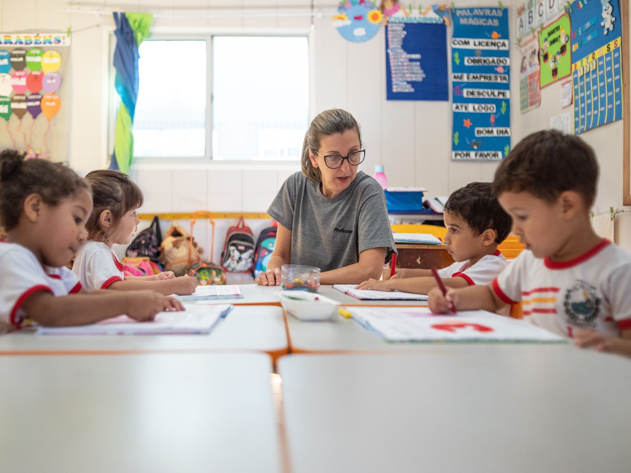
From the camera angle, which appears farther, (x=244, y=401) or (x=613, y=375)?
(x=613, y=375)

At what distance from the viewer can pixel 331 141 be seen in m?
1.78

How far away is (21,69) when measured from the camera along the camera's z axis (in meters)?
3.61

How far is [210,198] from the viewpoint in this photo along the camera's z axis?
3708 millimetres

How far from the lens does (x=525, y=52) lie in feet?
11.7

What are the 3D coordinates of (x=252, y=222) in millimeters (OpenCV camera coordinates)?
(-479, -110, 3718)

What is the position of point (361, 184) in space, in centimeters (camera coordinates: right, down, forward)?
(18, -20, 187)

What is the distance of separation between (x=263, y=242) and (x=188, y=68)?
60.0 inches

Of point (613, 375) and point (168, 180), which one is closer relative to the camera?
point (613, 375)

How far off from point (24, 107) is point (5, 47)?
1.56 ft

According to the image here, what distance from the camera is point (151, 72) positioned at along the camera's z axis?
3.82 m

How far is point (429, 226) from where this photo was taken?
2.86m

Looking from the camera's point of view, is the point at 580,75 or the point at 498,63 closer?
the point at 580,75

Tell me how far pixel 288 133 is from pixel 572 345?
3379 mm

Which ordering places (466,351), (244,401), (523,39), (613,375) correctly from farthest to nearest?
(523,39) > (466,351) > (613,375) > (244,401)

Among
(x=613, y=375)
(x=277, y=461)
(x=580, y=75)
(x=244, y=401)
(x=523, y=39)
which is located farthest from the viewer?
(x=523, y=39)

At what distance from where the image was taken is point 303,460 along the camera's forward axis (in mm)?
348

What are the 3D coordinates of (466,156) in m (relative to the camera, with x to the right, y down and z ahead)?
(1.15, -0.61, 3.75)

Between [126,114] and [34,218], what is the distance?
3050mm

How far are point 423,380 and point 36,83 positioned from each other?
159 inches

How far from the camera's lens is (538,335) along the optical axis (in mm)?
709

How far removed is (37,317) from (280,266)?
3.96 feet

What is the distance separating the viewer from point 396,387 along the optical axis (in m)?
0.48
